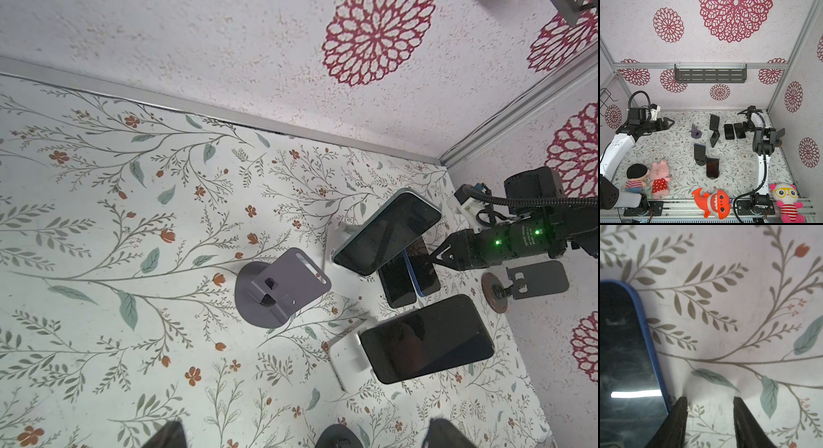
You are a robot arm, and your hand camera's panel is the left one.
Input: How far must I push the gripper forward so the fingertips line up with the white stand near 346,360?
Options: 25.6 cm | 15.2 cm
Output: 25.6 cm
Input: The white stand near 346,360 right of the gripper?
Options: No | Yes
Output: Yes
